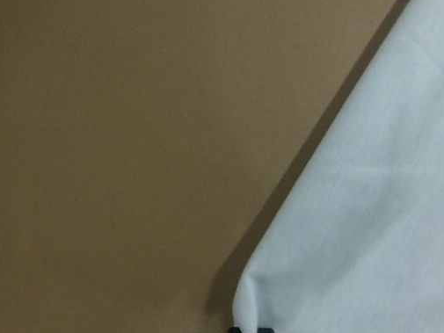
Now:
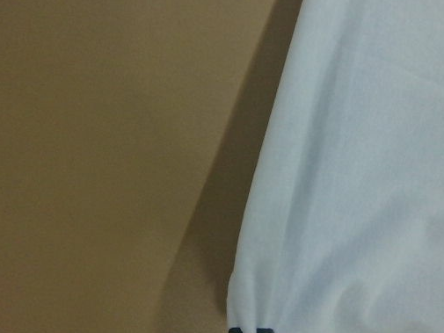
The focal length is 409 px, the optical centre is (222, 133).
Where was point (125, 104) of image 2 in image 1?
[195, 109]
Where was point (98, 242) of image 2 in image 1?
[136, 258]
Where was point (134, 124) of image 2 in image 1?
[200, 133]
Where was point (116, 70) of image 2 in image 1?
[192, 70]
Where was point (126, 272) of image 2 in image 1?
[160, 298]
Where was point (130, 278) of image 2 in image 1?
[164, 306]
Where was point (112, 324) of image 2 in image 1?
out of view
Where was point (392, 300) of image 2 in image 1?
out of view
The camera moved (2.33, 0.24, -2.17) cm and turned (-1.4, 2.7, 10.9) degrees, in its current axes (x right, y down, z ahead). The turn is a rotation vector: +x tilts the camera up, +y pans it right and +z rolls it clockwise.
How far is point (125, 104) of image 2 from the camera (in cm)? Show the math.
In image 1: (195, 109)
Lens distortion: small
Without the rotation = (195, 109) rotated by (1.4, -2.7, -10.9) degrees = (171, 106)
Disparity in x = 171 - 125 = 46 px
Pixels from centre = 171 - 222 = -51 px
Depth = (focal length × move right - pixels from centre × move ahead) / disparity = (409 × 2.33 - (-51) × (-2.17)) / 46 = (952.97 - 110.67) / 46 = 842.3 / 46 = 18.3 cm
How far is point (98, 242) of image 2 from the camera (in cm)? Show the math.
In image 1: (136, 258)
Lens distortion: small
Without the rotation = (136, 258) rotated by (1.4, -2.7, -10.9) degrees = (141, 264)
Disparity in x = 141 - 98 = 43 px
Pixels from centre = 141 - 222 = -81 px
Depth = (focal length × move right - pixels from centre × move ahead) / disparity = (409 × 2.33 - (-81) × (-2.17)) / 43 = (952.97 - 175.77) / 43 = 777.2 / 43 = 18.1 cm
